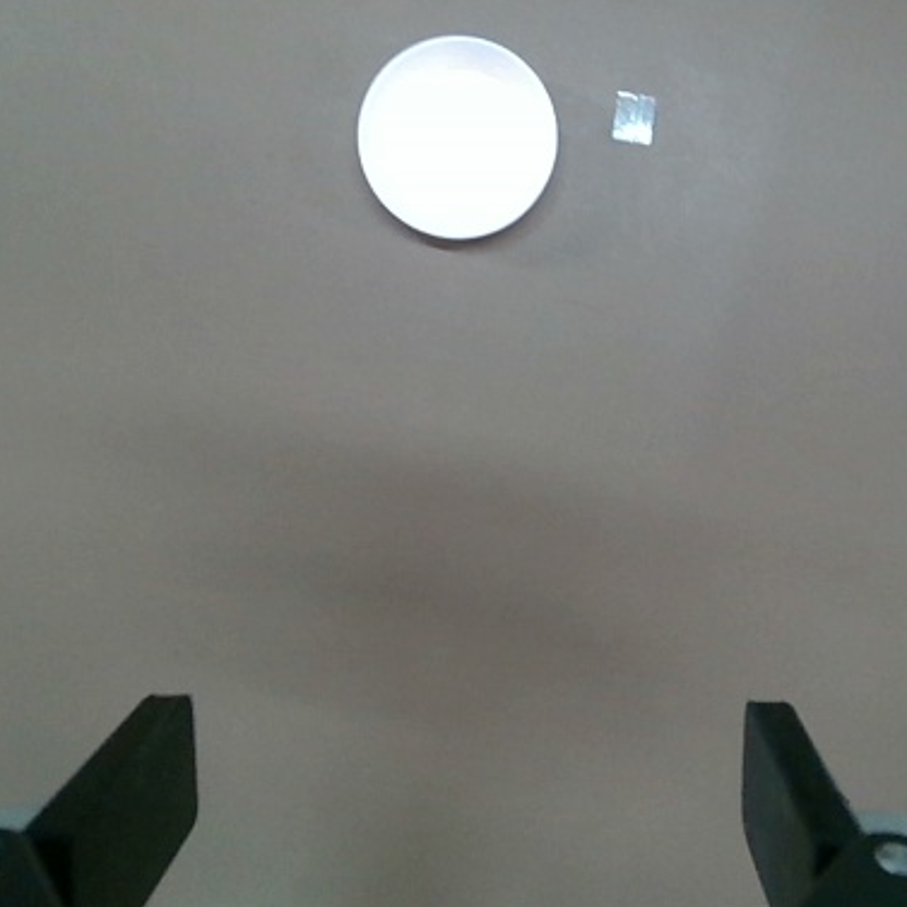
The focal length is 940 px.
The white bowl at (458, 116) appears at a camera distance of 60.1 cm.
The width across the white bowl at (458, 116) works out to 12.4 cm.
